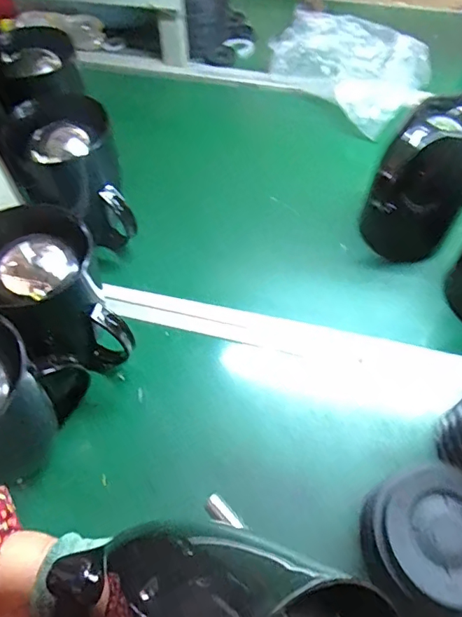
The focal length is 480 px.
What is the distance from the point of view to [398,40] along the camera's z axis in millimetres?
869

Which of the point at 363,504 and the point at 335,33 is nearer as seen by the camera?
the point at 363,504

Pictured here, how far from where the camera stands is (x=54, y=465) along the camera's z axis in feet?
1.754

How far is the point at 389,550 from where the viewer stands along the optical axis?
0.439 m

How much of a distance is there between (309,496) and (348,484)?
4.4cm

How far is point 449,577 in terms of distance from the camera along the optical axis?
1.382 ft

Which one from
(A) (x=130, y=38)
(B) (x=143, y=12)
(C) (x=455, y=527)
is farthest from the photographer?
(A) (x=130, y=38)

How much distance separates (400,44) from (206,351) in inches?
27.27

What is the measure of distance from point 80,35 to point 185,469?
2.911 ft

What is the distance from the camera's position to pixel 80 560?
0.329 metres

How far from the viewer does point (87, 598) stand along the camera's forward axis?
0.314 m

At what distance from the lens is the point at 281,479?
53.4 cm

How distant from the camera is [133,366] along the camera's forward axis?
1.973 feet

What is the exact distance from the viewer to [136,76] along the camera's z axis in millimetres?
898

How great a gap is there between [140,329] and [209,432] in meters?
0.157

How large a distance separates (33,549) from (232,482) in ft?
0.755

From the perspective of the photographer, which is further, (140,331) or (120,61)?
(120,61)

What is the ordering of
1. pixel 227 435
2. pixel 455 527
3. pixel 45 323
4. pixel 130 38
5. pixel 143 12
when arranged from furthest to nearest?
pixel 130 38, pixel 143 12, pixel 227 435, pixel 45 323, pixel 455 527

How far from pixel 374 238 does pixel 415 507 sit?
36.1 cm

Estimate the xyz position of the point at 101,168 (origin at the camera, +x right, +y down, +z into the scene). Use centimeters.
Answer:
(-16.4, -17.7, 59.4)

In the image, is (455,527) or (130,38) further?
(130,38)

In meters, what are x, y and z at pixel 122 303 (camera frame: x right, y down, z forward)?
(-0.142, -0.007, 0.626)

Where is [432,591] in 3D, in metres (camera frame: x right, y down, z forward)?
(0.169, 0.236, 0.418)
